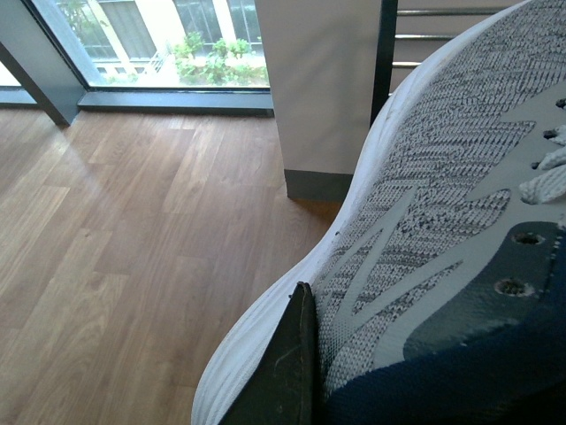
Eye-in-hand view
(1) Check whether the distance from the camera to the spot at pixel (x=85, y=351) is below 40cm.
[1] No
[2] Yes
Solution: 1
(2) Between the spot at pixel (x=181, y=196) and the spot at pixel (x=481, y=178), which is at greater depth?
[1] the spot at pixel (x=481, y=178)
[2] the spot at pixel (x=181, y=196)
Solution: 2
(3) The spot at pixel (x=126, y=197) vs the spot at pixel (x=314, y=393): is the first one nearer the camera?
[1] No
[2] Yes
Solution: 1
(4) Give the depth of the spot at pixel (x=171, y=249) relative to the camera.
[1] 56cm
[2] 34cm
[3] 91cm
Solution: 3
(5) How far is the spot at pixel (x=171, y=249) located from the spot at pixel (x=481, y=178)?
[1] 167cm
[2] 48cm
[3] 89cm
Solution: 3
(6) From where this photo was taken, how far away is the spot at pixel (x=428, y=150)?
[1] 10cm
[2] 29cm
[3] 17cm
Solution: 1
